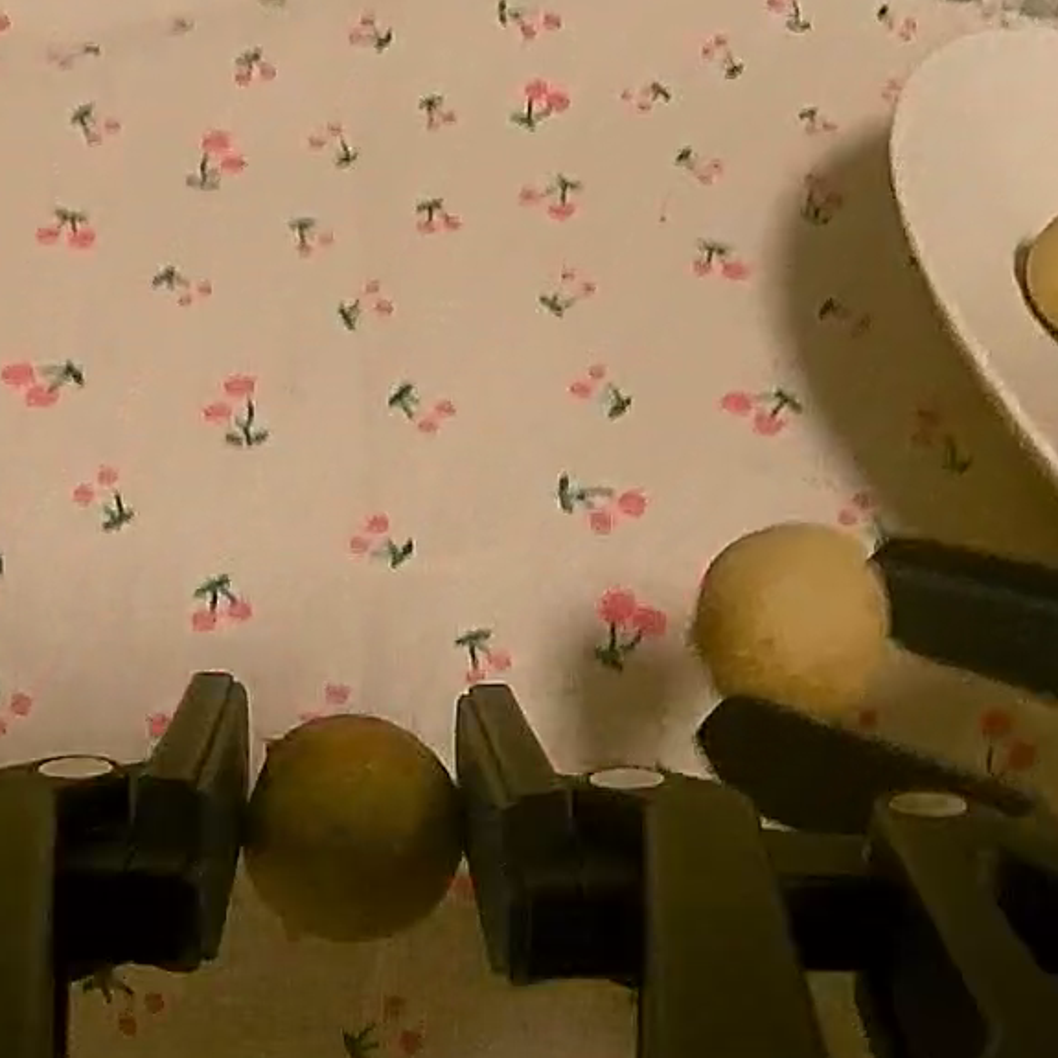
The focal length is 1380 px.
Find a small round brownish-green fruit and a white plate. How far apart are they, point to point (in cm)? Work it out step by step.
Small round brownish-green fruit: at (354, 847), depth ≈ 12.8 cm
White plate: at (998, 172), depth ≈ 28.0 cm
Offset in the image plane ≈ 17.3 cm
Depth offset = 28.0 - 12.8 = 15.2 cm
Total distance = √(offset in the image plane² + depth offset²) = √(17.3² + 15.2²) = 23.0 cm
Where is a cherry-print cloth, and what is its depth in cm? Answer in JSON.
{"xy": [115, 319], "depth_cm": 28.8}
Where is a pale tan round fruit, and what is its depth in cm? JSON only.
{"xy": [790, 626], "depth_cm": 16.3}
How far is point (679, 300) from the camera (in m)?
0.30
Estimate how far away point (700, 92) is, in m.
0.35
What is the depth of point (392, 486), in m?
0.26
